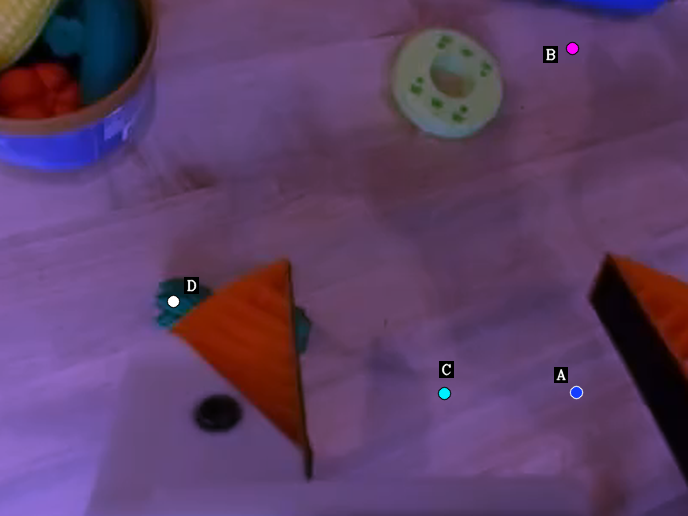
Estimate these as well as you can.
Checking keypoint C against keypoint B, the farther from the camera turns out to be keypoint B.
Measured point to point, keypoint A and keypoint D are 304 mm apart.
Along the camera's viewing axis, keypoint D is 392 mm out.
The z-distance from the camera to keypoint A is 477 mm.
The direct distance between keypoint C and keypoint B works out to 349 mm.
